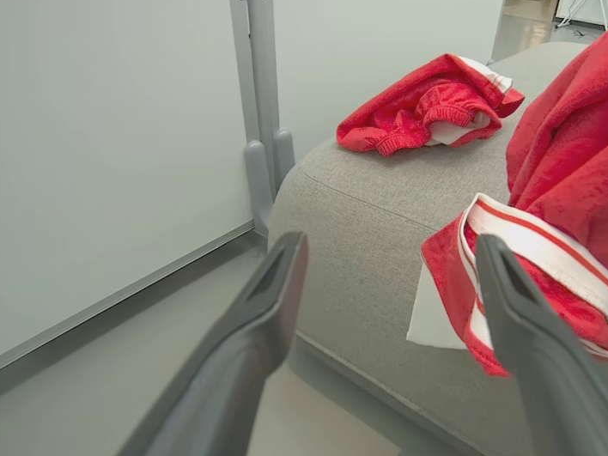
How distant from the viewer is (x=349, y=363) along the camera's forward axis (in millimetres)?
515

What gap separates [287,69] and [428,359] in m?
0.58

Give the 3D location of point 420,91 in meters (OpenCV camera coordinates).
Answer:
(0.128, -0.151, 0.440)

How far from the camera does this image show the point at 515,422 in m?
0.36

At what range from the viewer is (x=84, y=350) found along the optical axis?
2.322 ft

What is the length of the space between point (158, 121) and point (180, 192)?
0.12 metres

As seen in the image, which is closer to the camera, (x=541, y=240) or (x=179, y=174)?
(x=541, y=240)

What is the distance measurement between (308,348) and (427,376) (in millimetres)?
219

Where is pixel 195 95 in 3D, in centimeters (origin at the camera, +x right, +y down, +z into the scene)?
(-15.9, -20.1, 66.3)

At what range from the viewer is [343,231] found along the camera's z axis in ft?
1.45

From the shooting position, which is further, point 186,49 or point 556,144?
point 186,49

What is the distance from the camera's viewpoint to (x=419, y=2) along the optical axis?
0.96m

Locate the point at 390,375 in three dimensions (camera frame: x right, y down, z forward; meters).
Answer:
(0.099, 0.168, 0.467)

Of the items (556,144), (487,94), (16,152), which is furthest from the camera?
(16,152)

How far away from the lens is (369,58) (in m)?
0.91

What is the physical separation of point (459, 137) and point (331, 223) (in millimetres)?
165

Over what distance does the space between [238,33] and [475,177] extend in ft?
1.51

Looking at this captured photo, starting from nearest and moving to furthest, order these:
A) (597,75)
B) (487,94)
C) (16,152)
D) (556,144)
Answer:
(597,75) < (556,144) < (487,94) < (16,152)

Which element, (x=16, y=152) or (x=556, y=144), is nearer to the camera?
(x=556, y=144)

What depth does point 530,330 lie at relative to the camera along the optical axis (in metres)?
0.07

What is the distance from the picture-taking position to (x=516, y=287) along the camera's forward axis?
0.257 feet

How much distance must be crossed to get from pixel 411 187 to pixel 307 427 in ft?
1.20

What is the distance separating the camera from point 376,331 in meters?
0.45
